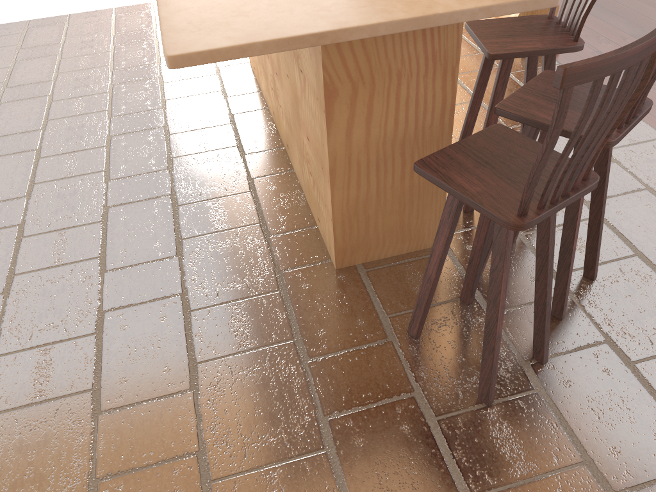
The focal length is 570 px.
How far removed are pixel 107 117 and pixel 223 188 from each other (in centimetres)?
132

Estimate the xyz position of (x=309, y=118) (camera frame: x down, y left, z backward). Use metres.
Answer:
(-0.56, 0.08, -2.50)

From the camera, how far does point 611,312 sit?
2.39 metres

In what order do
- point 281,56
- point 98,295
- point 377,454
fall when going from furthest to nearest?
point 281,56 → point 98,295 → point 377,454

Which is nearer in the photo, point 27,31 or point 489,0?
point 489,0

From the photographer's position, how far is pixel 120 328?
8.13 ft

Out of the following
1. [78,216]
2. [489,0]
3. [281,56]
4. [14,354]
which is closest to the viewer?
[489,0]

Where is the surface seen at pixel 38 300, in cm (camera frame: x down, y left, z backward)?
(25, 135, -264)

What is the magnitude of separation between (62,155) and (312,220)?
1788 millimetres

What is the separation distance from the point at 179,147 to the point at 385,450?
241 cm

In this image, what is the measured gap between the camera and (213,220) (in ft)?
9.91

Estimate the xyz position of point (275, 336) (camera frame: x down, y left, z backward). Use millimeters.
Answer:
(380, 220, -2399)

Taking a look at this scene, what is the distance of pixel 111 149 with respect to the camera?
364cm

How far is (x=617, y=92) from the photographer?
4.43ft

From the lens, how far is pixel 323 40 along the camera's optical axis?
1.61m

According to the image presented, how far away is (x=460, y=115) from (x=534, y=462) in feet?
7.85

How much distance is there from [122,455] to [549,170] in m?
1.74

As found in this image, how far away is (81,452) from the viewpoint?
2043 mm

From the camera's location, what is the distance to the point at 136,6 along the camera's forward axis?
5.73 meters

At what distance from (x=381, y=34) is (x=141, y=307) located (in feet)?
5.35

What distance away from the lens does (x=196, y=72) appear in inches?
176

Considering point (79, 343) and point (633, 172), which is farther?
point (633, 172)

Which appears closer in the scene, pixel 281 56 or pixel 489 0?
pixel 489 0
